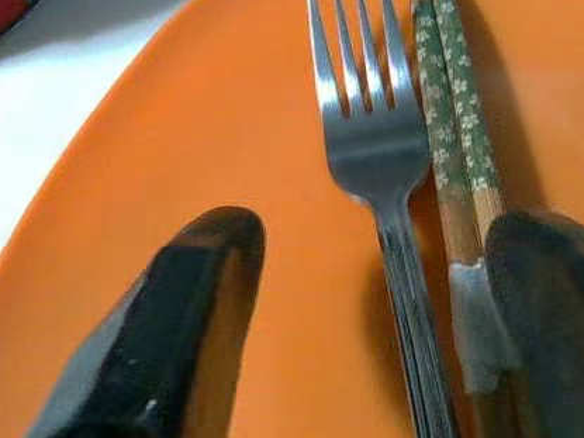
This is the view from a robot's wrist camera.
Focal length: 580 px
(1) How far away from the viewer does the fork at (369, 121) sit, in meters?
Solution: Approximately 0.138m.
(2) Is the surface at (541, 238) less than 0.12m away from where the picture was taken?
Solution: yes
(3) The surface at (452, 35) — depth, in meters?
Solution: Depth: 0.141m.
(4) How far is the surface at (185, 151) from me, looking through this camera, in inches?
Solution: Depth: 6.0in.
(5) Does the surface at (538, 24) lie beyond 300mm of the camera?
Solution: no
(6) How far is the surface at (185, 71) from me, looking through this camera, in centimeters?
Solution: Depth: 16.2cm.
